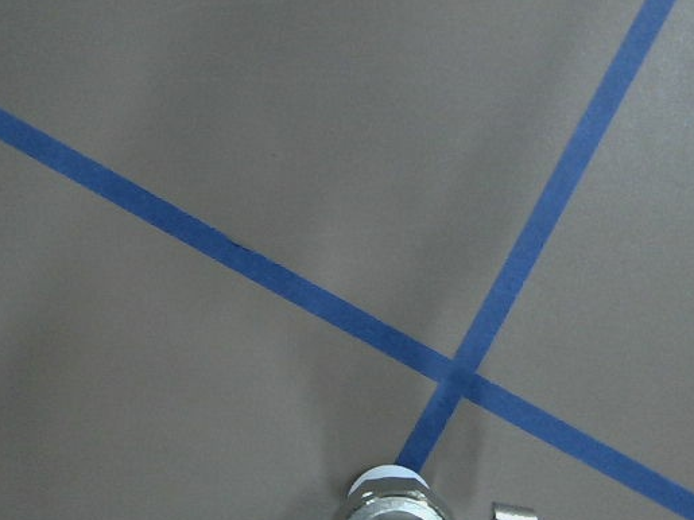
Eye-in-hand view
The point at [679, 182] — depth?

around 22.9 cm

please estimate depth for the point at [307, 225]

around 23.2 cm

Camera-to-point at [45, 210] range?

around 23.4 cm

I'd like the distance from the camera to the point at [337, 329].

around 23.2 cm

